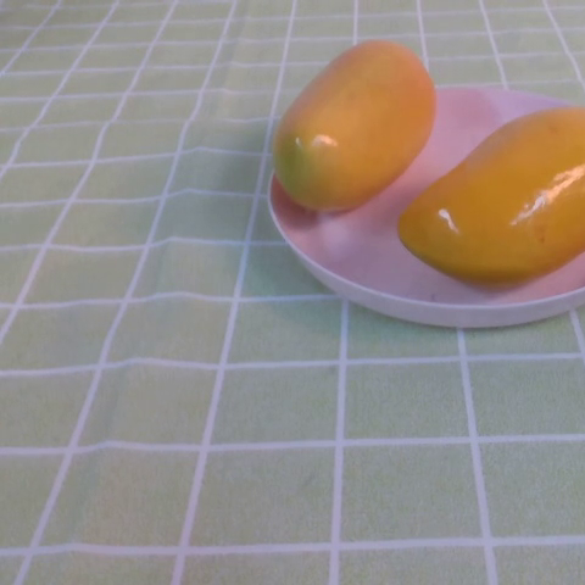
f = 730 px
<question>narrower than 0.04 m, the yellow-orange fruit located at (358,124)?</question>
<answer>No</answer>
